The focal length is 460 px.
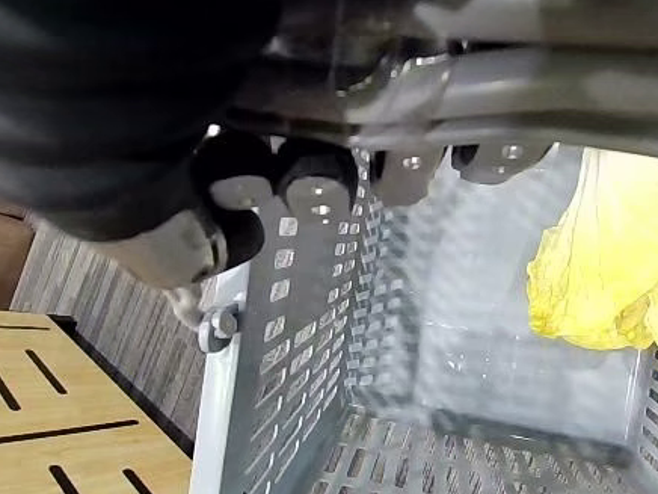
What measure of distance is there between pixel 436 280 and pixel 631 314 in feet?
0.394

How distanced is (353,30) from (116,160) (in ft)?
0.124

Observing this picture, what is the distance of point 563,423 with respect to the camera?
32.5 cm

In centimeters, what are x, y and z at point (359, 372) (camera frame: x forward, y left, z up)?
(33.8, -2.3, -9.0)

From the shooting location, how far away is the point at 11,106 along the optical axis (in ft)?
0.160

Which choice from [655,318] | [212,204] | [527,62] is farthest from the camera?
[655,318]

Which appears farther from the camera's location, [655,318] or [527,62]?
[655,318]

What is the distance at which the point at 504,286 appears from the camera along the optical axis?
333 mm

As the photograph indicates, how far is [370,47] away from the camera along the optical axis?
67 mm

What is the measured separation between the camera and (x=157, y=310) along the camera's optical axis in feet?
3.512

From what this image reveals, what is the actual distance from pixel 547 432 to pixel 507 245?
0.130 m

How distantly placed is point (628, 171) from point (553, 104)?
236 millimetres

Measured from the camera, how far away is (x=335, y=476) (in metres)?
0.267

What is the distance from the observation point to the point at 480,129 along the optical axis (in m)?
0.070

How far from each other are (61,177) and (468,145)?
0.216ft

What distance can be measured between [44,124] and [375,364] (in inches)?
12.27

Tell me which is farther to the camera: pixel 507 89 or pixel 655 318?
pixel 655 318

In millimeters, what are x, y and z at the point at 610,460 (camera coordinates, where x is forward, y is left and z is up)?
(301, -178, -134)

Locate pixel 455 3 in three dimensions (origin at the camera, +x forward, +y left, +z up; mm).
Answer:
(59, -17, 32)

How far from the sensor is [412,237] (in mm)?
344

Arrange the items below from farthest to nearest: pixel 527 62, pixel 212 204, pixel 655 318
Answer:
pixel 655 318
pixel 212 204
pixel 527 62

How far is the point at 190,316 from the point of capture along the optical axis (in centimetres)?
14.0
